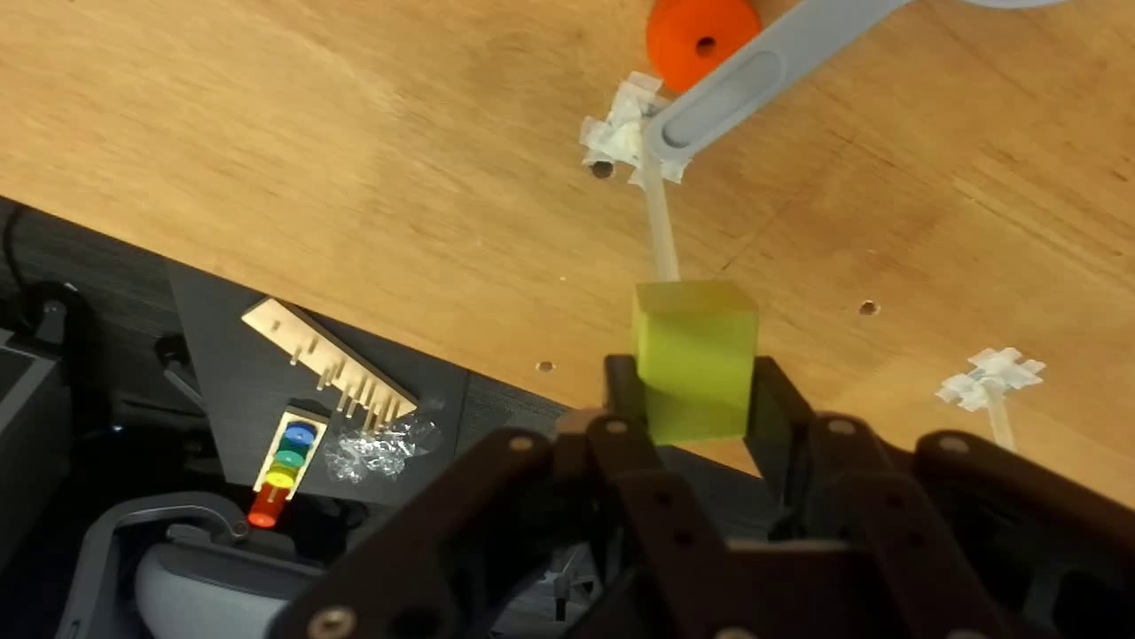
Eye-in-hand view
Next: overall length of the yellow block.
[A] 2.4 centimetres [B] 4.0 centimetres
Answer:
[B] 4.0 centimetres
Width of the yellow block please.
[A] 1.6 centimetres [B] 4.9 centimetres [C] 2.8 centimetres
Answer:
[C] 2.8 centimetres
